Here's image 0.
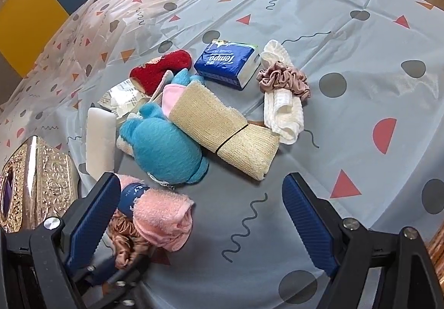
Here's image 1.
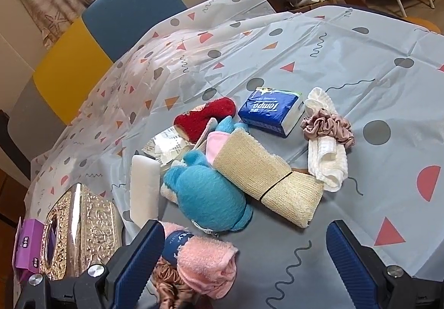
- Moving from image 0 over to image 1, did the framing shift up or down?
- Up
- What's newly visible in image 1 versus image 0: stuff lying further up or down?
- Up
